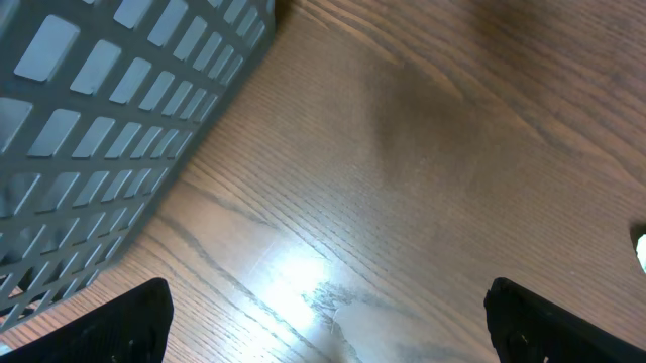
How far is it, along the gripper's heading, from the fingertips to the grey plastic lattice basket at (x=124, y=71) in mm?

98 mm

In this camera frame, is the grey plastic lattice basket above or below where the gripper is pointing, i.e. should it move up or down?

up

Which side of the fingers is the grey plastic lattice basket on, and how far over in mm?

99 mm left

